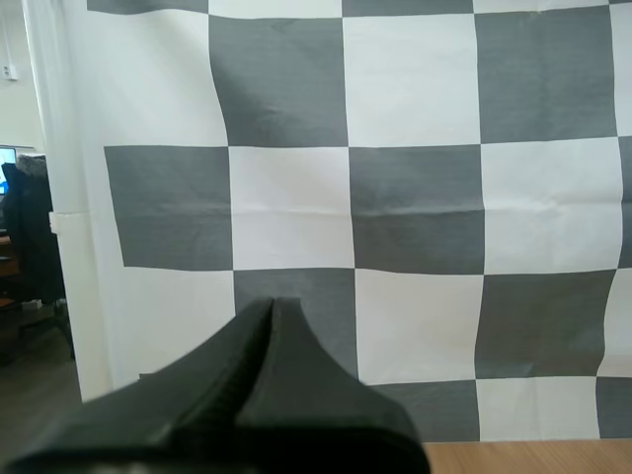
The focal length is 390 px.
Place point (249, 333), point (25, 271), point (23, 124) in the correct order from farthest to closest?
point (23, 124) > point (25, 271) > point (249, 333)

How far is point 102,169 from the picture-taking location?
0.469 meters

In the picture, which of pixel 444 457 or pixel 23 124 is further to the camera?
pixel 23 124

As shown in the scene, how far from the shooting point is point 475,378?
19.52 inches

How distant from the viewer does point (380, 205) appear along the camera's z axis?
1.512 feet

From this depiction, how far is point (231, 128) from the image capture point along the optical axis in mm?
459

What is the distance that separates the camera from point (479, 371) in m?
0.494

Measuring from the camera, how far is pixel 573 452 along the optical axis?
474 mm

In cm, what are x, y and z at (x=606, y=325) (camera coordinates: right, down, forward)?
(35.0, 11.0, 46.9)

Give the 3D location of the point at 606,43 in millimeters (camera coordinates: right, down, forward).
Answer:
(328, -222, 440)

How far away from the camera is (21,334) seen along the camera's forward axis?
2.674 m

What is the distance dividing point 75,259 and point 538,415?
62.7cm

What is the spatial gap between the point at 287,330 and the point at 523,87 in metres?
0.466

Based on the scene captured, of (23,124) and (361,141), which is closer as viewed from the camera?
(361,141)

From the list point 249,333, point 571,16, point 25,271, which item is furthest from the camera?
point 25,271

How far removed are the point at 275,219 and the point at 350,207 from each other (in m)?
0.093

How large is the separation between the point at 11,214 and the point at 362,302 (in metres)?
2.731

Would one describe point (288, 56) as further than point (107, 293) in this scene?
No

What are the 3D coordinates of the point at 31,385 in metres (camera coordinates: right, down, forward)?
(-1.544, 0.792, 2.010)

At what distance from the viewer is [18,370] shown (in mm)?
2182

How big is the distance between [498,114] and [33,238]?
9.161 feet

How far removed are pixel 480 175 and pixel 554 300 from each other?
0.179 m

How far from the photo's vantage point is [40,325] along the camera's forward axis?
9.159ft
